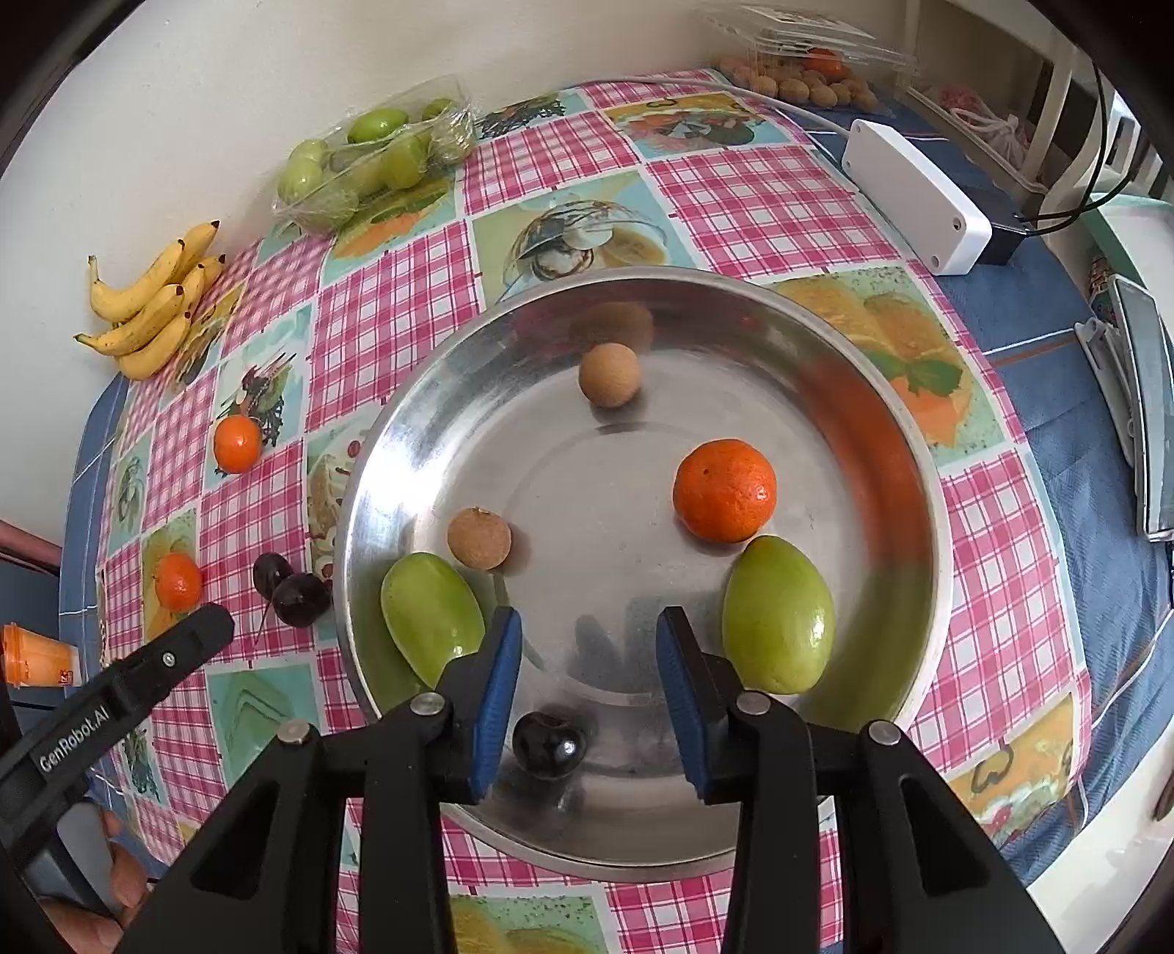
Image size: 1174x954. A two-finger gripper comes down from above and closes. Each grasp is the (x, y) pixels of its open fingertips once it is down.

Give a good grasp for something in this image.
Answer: [[231, 492], [266, 409]]

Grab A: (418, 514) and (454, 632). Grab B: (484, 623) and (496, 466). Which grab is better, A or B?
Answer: B

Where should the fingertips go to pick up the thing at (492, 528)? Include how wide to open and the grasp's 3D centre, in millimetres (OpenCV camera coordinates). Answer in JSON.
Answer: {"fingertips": [[467, 593], [511, 494]], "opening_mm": 44, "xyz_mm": [-39, 16, 180]}

